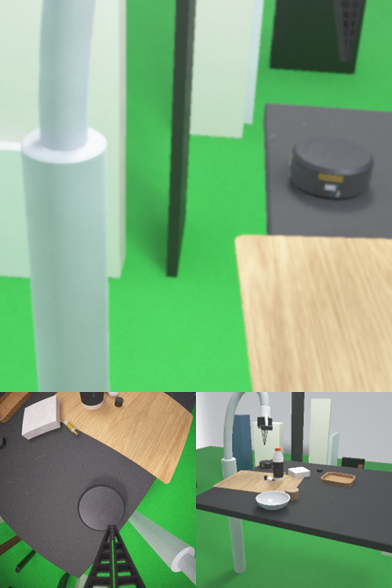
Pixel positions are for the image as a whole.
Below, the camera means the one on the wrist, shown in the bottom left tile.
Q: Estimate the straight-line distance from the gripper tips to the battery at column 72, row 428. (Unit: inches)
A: The battery at column 72, row 428 is 8.3 in away.
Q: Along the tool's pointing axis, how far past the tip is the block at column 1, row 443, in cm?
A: Approx. 13.1 cm.
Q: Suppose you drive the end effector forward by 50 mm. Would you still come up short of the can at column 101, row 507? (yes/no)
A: Yes.
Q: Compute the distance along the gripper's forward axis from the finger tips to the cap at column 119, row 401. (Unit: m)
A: 0.167 m from the fingertips.
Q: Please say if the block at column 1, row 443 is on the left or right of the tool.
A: Left!
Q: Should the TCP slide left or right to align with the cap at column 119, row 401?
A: Easy: right.
